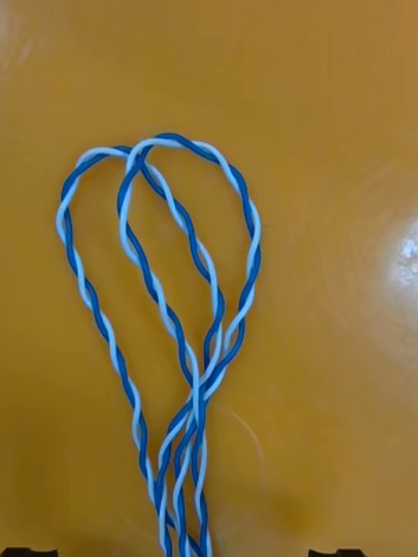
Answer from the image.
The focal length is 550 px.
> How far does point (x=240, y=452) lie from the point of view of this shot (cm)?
11.0 centimeters
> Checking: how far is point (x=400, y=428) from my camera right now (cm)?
11.1 centimeters
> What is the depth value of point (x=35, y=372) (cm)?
10.5 centimeters
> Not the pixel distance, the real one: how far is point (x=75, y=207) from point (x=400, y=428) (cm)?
7.7 centimeters
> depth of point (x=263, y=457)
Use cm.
11.0 centimeters
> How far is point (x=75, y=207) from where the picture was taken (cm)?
10.1 centimeters
